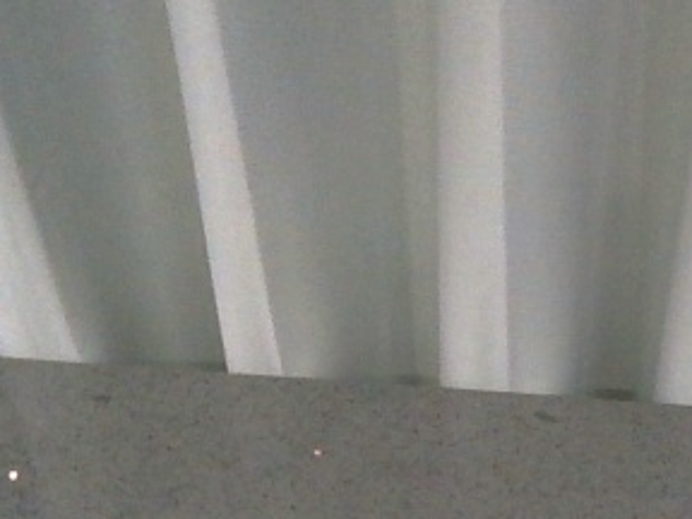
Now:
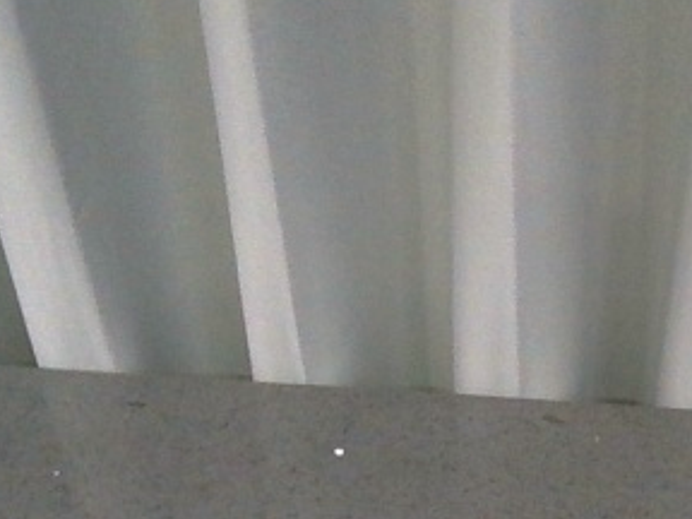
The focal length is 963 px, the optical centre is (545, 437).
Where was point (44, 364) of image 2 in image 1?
[4, 351]
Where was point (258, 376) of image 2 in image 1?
[232, 366]
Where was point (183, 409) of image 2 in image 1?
[152, 404]
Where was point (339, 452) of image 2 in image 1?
[317, 453]
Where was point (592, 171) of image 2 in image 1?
[588, 153]
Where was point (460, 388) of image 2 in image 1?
[446, 379]
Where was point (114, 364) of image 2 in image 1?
[78, 352]
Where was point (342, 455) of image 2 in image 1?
[320, 456]
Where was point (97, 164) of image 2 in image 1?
[54, 141]
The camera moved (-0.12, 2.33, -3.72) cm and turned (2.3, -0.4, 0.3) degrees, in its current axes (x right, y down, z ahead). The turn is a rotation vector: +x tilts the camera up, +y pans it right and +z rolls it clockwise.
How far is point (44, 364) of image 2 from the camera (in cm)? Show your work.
Match in image 1: (4, 351)
Lens distortion: small
Without the rotation = (4, 351) rotated by (-2.3, 0.4, -0.3) degrees = (14, 393)
Shift in x = 14 - 44 = -30 px
Pixels from centre = 14 - 545 = -531 px
Depth = (focal length × move right - pixels from centre × move ahead) / shift = (963 × (-0.12) - (-531) × (-3.72)) / (-30) = (-115.56 - 1975.32) / (-30) = -2090.88 / (-30) = 69.7 cm
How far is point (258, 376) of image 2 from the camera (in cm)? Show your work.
Match in image 1: (232, 366)
Lens distortion: small
Without the rotation = (232, 366) rotated by (-2.3, 0.4, -0.3) degrees = (240, 407)
Shift in y = 407 - 376 = 31 px
Pixels from centre = 407 - 437 = -30 px
Depth = (focal length × move down - pixels from centre × move ahead) / shift = (963 × 2.33 - (-30) × (-3.72)) / 31 = (2243.79 - 111.6) / 31 = 2132.19 / 31 = 68.8 cm
